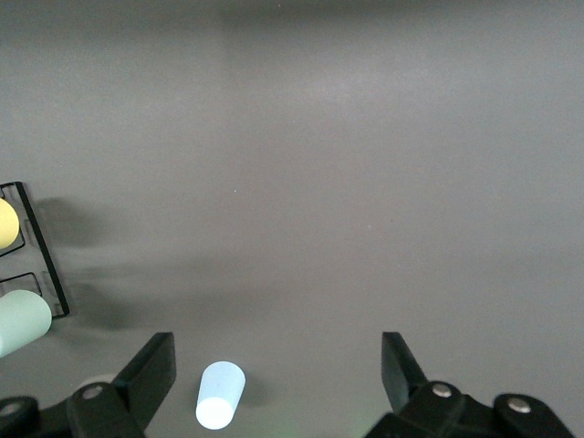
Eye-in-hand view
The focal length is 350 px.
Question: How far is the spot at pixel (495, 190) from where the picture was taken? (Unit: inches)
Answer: 22.2 inches or so.

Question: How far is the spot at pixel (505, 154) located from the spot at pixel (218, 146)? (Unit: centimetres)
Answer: I get 44.9 centimetres.

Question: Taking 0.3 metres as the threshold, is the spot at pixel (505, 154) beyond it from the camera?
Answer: yes

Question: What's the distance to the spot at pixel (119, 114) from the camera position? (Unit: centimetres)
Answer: Somewhere near 52.0 centimetres.

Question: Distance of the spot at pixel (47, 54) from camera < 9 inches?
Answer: no

